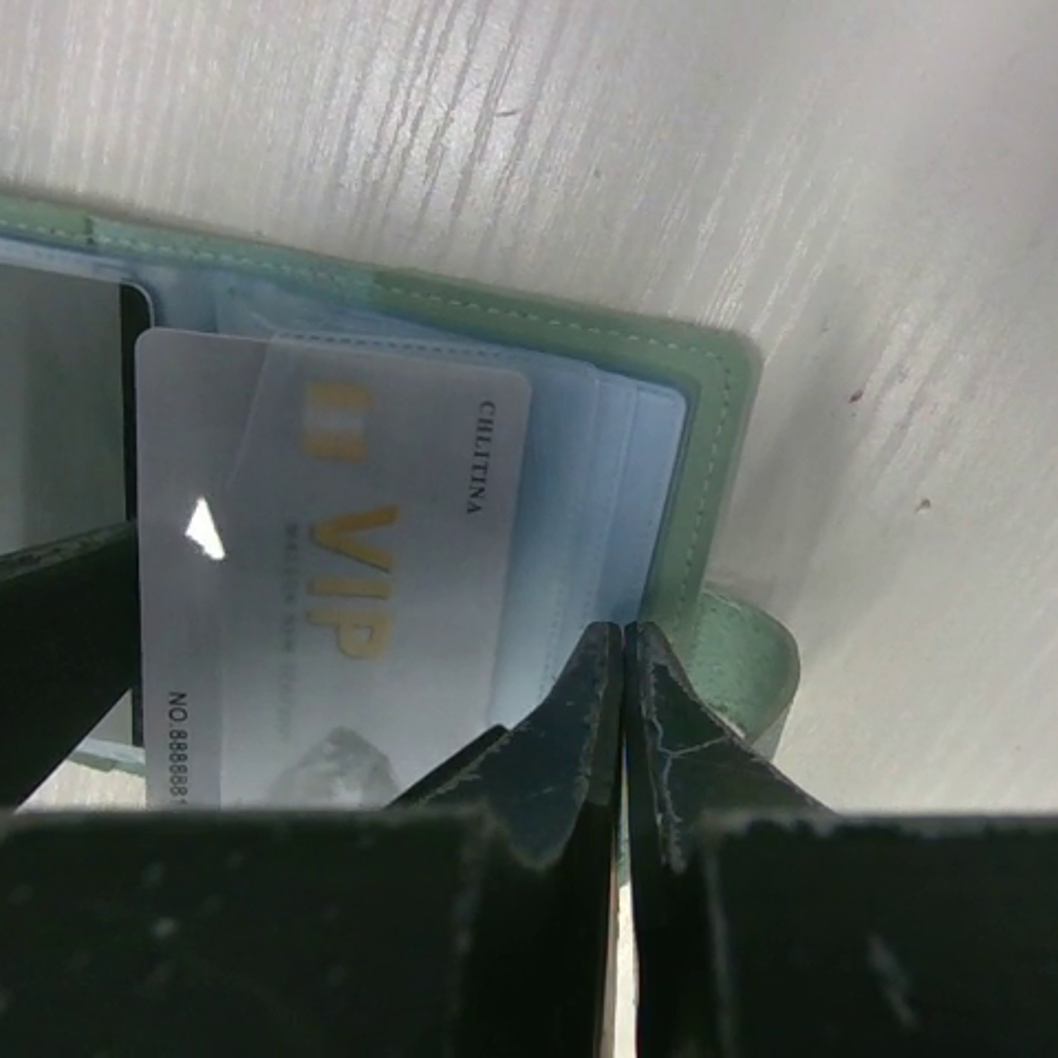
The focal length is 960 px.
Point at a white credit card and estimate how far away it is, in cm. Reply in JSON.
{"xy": [329, 452], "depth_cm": 13.6}
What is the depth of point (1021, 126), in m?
0.129
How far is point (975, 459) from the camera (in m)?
0.146
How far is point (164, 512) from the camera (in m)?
0.137
